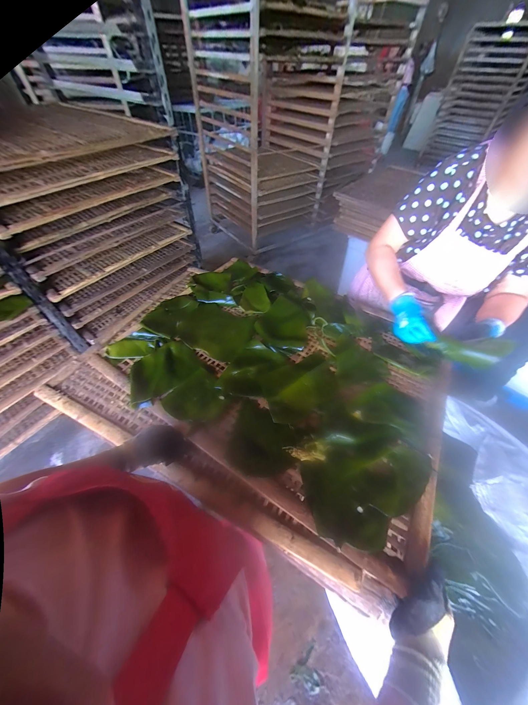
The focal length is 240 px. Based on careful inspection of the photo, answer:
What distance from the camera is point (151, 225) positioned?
1130mm

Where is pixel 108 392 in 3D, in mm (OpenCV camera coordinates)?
(-460, 118, 703)

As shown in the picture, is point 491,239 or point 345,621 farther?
point 345,621

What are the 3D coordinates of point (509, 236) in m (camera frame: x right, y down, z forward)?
(0.661, -0.311, 0.639)

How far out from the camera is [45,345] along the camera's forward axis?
1.075 metres

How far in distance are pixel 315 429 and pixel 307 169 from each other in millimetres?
2285

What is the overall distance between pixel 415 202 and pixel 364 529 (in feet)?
2.627

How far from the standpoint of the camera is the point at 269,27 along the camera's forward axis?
1.239 m

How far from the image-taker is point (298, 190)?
86.17 inches

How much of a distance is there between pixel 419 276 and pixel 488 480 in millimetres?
877

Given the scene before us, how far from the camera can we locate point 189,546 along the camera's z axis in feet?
0.796

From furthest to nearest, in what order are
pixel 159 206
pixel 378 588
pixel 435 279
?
pixel 159 206 → pixel 435 279 → pixel 378 588

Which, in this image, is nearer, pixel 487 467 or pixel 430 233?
pixel 430 233

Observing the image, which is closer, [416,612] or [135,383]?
[416,612]

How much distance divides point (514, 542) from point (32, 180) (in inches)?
80.30

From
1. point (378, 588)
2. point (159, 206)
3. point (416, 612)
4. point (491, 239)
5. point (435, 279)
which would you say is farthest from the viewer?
point (159, 206)

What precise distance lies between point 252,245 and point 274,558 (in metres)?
2.362

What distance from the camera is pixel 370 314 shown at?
921 millimetres

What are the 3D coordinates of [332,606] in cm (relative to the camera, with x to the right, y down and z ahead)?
(30.0, 110.8, 103.7)

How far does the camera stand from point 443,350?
56.8 cm

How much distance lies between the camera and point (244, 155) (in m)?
2.098

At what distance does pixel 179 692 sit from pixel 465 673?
124.5 cm

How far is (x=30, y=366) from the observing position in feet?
3.403
